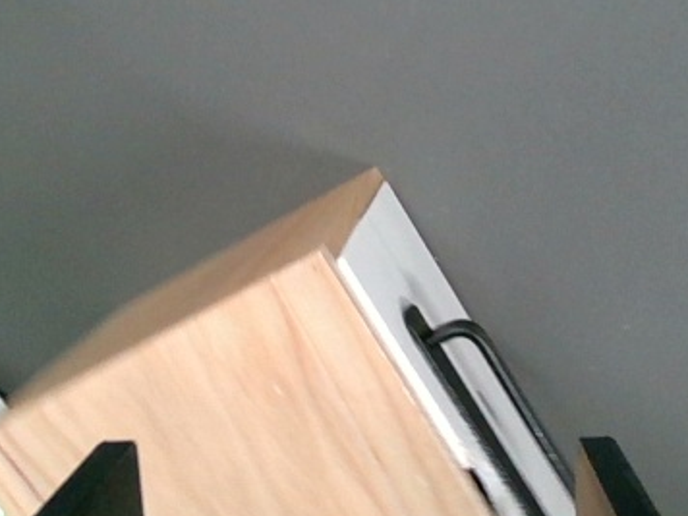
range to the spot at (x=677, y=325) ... 57.6 cm
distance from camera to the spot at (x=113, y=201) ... 62.8 cm
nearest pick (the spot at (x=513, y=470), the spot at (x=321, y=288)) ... the spot at (x=321, y=288)
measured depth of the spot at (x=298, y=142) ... 58.4 cm
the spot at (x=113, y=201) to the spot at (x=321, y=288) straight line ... 30.4 cm
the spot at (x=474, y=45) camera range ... 53.7 cm
